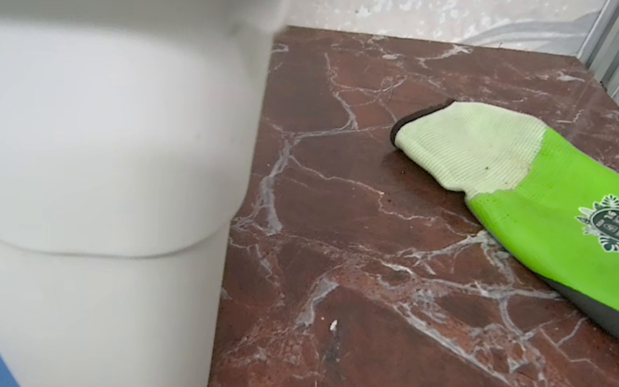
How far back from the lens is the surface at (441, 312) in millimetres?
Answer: The camera is 225 mm from the surface at (441, 312).
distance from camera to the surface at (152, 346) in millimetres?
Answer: Approximately 117 mm.
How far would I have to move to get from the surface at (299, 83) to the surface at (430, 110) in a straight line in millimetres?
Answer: About 94 mm, straight-line.
